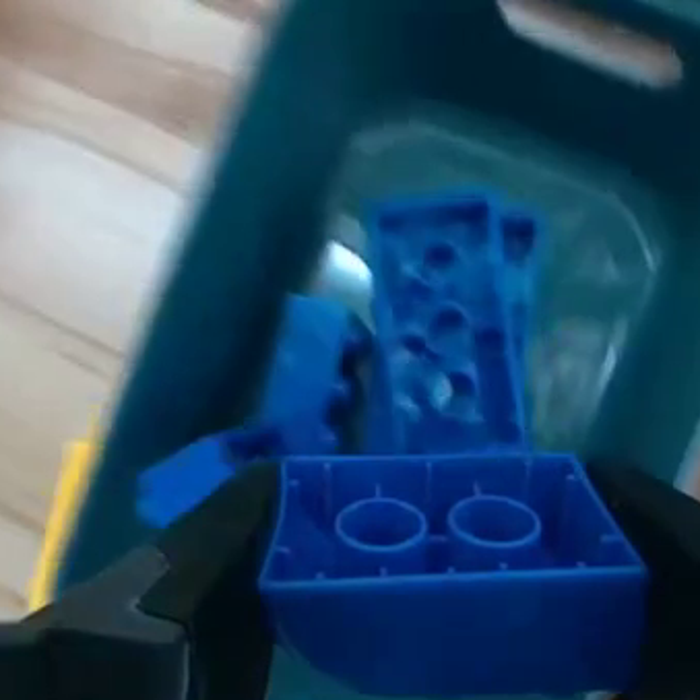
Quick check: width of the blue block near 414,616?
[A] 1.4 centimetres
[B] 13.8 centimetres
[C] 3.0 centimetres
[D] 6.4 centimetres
[C]

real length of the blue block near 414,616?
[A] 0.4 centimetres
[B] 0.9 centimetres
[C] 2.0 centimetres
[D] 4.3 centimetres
[D]

